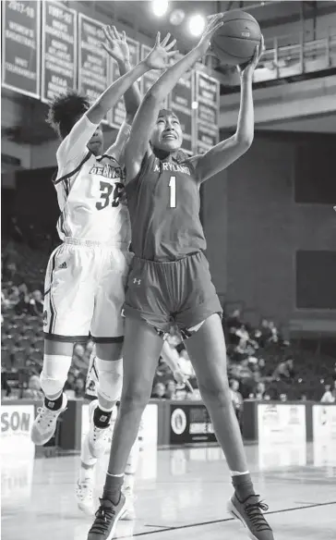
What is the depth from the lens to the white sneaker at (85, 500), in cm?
484.0
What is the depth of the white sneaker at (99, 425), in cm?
482.4
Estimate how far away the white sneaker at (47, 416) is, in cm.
441.0
